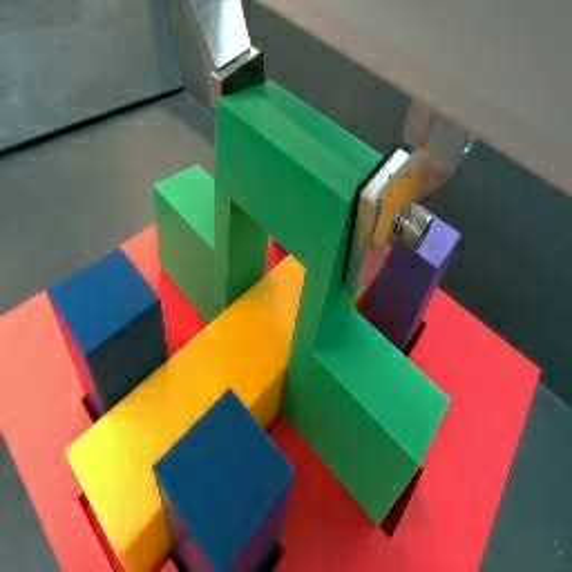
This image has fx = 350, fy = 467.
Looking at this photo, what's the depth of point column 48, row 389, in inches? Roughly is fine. about 6 inches
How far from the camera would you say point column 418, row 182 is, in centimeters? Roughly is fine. about 9 centimeters
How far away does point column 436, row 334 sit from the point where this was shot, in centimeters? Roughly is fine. about 22 centimeters
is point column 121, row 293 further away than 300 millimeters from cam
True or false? false
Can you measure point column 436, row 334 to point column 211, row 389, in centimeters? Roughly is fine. about 15 centimeters
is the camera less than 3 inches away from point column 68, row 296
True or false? false
